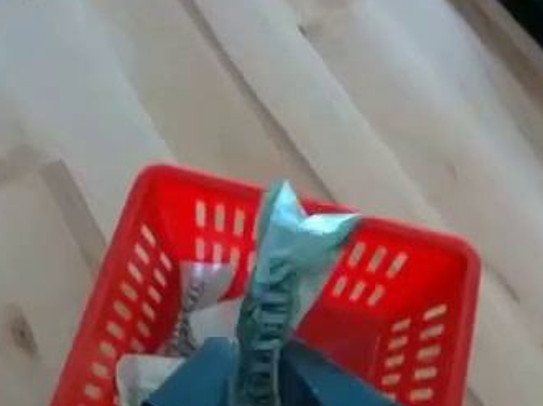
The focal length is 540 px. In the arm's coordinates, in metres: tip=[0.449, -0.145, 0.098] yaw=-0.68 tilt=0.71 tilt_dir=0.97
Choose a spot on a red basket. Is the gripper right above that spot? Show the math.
Red basket: pixel (387, 324)
Spot straight below the gripper: (266, 365)
Offset right in the picture ≈ 0.051 m
Offset up in the picture ≈ 0.035 m
Picture right, in the arm's axes = (cos(yaw), sin(yaw)) = (cos(-0.68), sin(-0.68)) = (0.778, -0.629)
Picture up, in the arm's axes = (-sin(yaw), cos(yaw)) = (0.629, 0.778)
Move = offset right × picture right + offset up × picture up = 0.051 × (0.778, -0.629) + 0.035 × (0.629, 0.778) = (0.062, -0.005) m
Target = tip + move = (0.449, -0.145) + (0.062, -0.005) = (0.511, -0.150) m
Distance to move = √(0.062² + (-0.005)²) = 0.062 m
Lined up (within 0.02 m)? 0.062 ≥ 0.02, so no
